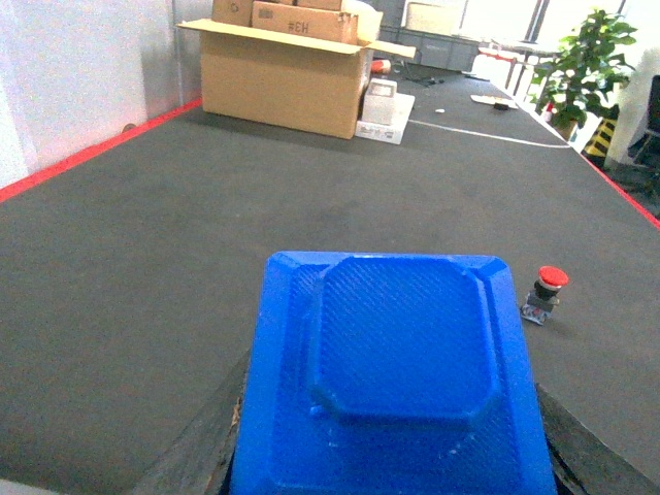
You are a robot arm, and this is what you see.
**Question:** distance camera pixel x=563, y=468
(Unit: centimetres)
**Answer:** Around 6.4 cm.

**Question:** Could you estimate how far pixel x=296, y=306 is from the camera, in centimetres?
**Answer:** Around 7.1 cm.

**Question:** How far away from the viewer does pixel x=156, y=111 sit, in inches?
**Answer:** Around 46.2 in.

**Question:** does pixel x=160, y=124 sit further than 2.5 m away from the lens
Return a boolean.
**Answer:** False

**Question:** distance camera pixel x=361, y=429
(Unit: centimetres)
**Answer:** Around 6.2 cm.

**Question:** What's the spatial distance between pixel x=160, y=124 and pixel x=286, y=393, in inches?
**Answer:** Around 48.3 in.

